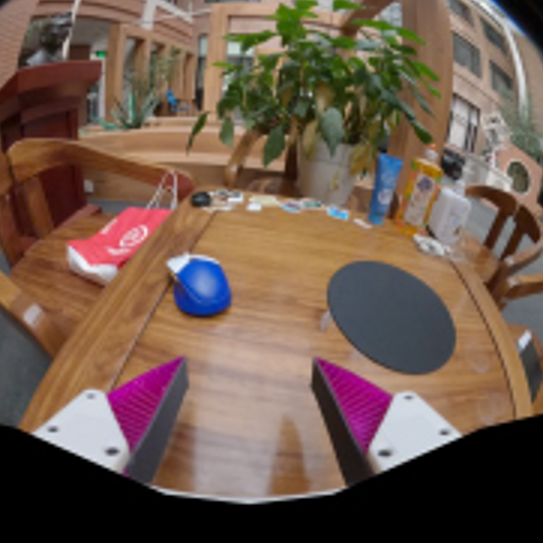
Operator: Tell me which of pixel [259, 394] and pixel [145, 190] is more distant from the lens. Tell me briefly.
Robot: Pixel [145, 190].
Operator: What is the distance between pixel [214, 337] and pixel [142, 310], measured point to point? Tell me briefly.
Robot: Straight line: 9.1 centimeters.
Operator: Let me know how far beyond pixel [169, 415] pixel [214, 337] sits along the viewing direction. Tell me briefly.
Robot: Around 15.5 centimeters deeper.
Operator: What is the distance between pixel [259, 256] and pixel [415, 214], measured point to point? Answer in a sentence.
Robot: I get 38.7 centimeters.
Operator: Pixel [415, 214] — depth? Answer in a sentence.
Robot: It's about 52.6 centimeters away.
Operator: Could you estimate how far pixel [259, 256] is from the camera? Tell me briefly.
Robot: Looks like 39.6 centimeters.
